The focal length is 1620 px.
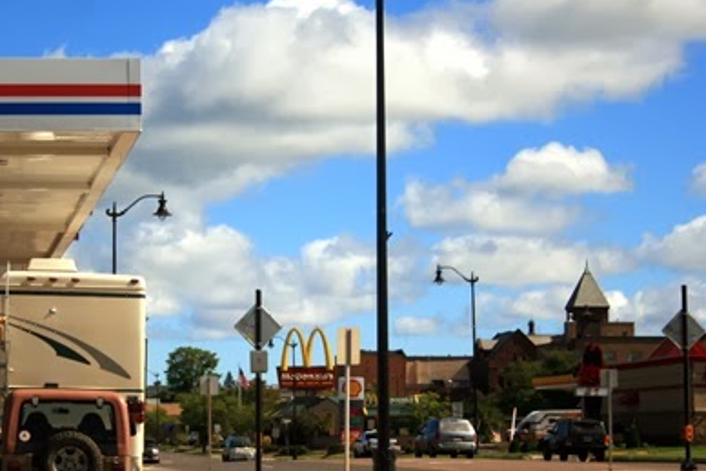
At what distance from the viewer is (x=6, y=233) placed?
34.6 m

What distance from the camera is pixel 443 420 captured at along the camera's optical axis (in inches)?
2640

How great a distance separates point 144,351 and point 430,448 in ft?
146

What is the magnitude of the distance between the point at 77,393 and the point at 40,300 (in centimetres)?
316

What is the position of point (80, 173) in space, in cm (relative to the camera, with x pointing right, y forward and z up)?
(-447, 2656, 102)

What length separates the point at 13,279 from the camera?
22.7m

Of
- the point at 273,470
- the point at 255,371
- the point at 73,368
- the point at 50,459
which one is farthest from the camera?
the point at 273,470

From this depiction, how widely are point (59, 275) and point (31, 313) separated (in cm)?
70

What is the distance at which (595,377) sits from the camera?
78520 mm

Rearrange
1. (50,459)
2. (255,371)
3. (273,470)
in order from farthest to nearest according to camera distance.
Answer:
(273,470) > (255,371) > (50,459)

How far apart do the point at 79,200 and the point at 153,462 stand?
38.3 m

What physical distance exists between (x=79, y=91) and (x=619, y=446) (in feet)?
197

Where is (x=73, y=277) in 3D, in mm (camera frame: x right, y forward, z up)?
(-3994, 23052, -596)

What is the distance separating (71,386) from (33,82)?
4270 millimetres

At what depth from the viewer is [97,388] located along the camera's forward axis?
22.8m

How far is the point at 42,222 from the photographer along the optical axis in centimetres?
3293

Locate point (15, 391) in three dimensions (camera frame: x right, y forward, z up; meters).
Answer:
(-4.17, 19.82, -1.93)

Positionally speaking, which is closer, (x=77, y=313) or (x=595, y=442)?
(x=77, y=313)

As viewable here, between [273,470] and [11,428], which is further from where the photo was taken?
[273,470]

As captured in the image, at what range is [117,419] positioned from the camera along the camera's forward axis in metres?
19.9

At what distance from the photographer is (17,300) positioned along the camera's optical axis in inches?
896

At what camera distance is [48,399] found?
19807 millimetres

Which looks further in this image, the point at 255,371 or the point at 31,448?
the point at 255,371
